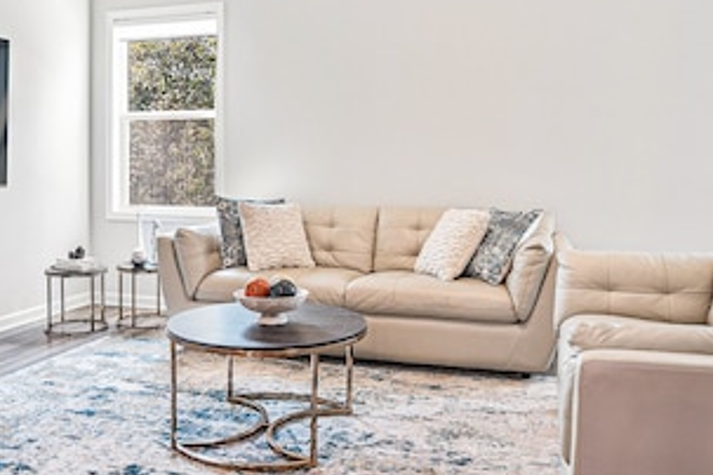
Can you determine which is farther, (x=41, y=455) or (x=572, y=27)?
(x=572, y=27)

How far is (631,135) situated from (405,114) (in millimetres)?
1383

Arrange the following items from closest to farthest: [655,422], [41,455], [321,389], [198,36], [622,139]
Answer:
[655,422]
[41,455]
[321,389]
[622,139]
[198,36]

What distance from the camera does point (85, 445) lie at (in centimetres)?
298

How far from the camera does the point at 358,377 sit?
3999 millimetres

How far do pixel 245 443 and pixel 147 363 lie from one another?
50.6 inches

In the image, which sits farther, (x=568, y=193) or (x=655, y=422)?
(x=568, y=193)

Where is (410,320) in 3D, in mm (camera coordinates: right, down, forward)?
(280, 431, 4108)

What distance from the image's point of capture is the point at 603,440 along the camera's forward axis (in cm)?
190

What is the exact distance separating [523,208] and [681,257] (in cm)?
144

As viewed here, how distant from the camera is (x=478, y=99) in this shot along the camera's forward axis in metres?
4.80

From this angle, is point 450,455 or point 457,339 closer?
point 450,455

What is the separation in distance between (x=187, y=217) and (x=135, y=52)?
4.45ft

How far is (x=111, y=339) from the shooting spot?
4.63 m

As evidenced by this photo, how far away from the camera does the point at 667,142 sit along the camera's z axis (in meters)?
4.52

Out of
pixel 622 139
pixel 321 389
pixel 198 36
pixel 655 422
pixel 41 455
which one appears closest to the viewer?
pixel 655 422

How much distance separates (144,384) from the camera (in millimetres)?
3747

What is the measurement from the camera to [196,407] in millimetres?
3423

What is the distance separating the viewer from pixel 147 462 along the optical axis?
2.84m

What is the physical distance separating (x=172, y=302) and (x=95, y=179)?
1730 mm

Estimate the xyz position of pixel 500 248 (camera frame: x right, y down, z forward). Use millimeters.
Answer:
(779, 46, 4230)

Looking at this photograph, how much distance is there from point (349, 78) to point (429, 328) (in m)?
1.87

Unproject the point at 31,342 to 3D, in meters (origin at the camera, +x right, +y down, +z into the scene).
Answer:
(-1.96, 0.62, 4.57)
